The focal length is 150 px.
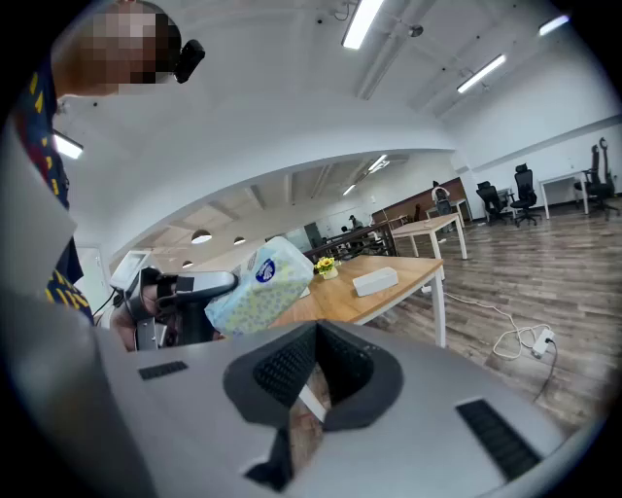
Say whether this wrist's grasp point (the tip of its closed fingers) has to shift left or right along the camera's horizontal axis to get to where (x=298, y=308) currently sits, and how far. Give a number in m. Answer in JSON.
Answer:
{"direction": "left", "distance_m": 0.102}

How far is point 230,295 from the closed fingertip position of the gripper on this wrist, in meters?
0.127

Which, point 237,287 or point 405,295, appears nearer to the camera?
point 237,287

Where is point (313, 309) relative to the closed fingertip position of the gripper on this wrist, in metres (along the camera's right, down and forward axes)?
(-0.012, 0.290, 0.656)

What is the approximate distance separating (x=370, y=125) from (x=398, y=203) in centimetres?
452.4

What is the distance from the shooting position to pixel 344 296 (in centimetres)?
78.5

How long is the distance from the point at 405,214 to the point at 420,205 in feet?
2.877

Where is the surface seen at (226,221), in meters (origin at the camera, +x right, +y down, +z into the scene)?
(-4.180, -1.199, 6.132)

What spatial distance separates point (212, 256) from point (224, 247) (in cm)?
75.3

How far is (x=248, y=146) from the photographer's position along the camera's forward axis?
1.687m

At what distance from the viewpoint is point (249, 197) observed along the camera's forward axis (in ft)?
17.706

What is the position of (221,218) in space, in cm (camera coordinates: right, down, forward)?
(-415.9, -124.7, 564.2)

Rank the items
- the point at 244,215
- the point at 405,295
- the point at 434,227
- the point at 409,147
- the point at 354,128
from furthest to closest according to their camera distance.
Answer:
the point at 244,215, the point at 409,147, the point at 354,128, the point at 434,227, the point at 405,295

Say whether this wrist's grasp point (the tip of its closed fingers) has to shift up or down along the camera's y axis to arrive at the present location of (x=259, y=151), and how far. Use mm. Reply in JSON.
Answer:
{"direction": "up", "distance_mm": 1369}

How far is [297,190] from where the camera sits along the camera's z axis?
624.7 cm

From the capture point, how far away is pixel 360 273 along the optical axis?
1.031 m

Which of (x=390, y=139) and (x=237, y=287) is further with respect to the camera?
(x=390, y=139)

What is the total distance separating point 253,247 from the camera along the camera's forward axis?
6.613 m

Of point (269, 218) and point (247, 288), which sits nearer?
point (247, 288)

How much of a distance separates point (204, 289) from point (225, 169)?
6.977 ft

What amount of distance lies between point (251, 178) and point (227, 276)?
1.954 metres

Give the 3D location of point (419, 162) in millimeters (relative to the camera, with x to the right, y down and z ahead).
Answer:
(3582, -2945, 4093)

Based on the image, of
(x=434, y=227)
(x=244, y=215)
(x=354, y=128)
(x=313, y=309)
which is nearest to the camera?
(x=313, y=309)

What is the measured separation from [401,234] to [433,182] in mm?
3253

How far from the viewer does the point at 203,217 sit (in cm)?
484.8

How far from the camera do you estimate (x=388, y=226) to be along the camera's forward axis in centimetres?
212.9

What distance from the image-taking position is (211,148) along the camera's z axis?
156.0cm
